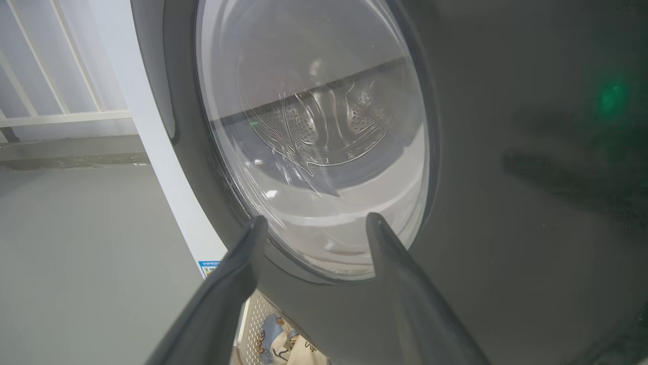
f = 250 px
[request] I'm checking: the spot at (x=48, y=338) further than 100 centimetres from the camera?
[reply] Nope
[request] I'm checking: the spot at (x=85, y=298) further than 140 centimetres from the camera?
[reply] Nope
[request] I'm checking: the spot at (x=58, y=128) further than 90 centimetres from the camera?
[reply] Yep
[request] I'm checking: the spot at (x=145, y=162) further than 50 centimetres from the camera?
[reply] Yep
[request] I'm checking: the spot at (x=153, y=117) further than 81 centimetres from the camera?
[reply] Nope
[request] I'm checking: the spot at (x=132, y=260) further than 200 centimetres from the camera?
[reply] Nope
